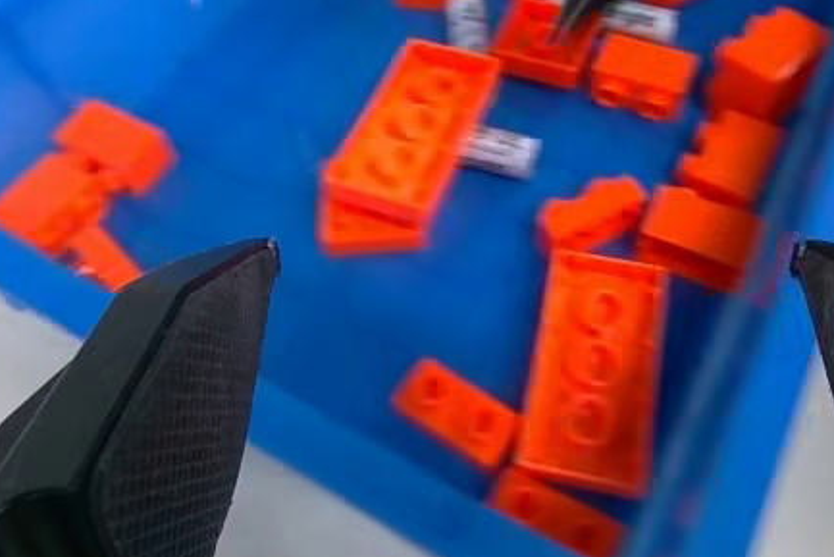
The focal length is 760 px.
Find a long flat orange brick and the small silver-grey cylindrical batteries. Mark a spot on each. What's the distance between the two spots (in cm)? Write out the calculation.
Long flat orange brick: pixel (409, 128), depth ~ 22.8 cm
Small silver-grey cylindrical batteries: pixel (499, 149), depth ~ 23.6 cm
Gap in the image plane ~ 2.8 cm
Depth gap = 23.6 - 22.8 = 0.8 cm
Straight-line distance = sqrt(gap in the image plane**2 + depth gap**2) = sqrt(2.8**2 + 0.8**2) = 2.9 cm
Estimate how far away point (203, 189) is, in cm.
24.1
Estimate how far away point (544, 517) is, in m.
0.171
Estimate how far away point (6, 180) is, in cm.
22.6
